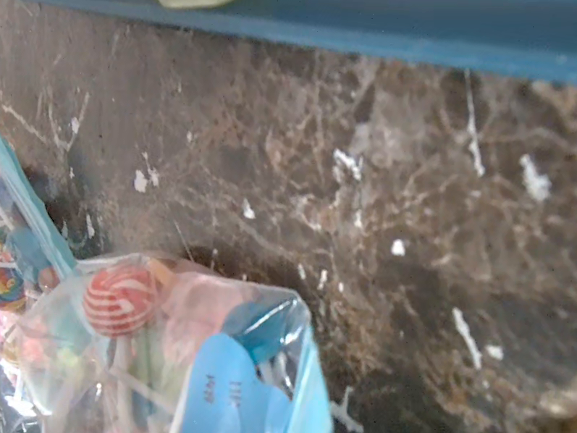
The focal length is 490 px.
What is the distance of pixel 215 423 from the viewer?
0.360 feet

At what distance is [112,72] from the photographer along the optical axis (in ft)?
0.628

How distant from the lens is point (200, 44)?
142 mm

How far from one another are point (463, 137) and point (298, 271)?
0.171ft

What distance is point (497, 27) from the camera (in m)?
0.062

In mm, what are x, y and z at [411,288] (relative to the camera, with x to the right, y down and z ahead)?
(23, 13, 89)

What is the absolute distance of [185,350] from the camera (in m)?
0.125

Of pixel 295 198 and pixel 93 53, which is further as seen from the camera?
pixel 93 53

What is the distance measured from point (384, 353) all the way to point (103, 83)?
0.150 meters

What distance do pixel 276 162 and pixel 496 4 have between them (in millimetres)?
63

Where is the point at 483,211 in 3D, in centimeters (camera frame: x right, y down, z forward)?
(3.1, -0.1, 7.5)

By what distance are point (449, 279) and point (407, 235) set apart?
0.012 m

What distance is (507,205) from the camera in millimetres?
72

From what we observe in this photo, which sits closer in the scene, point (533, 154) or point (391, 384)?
point (533, 154)

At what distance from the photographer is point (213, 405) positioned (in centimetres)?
11.0

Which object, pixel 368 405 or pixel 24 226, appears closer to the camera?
pixel 368 405

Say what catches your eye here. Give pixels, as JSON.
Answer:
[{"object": "ziploc bag", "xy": [158, 407]}]

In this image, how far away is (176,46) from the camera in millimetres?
153
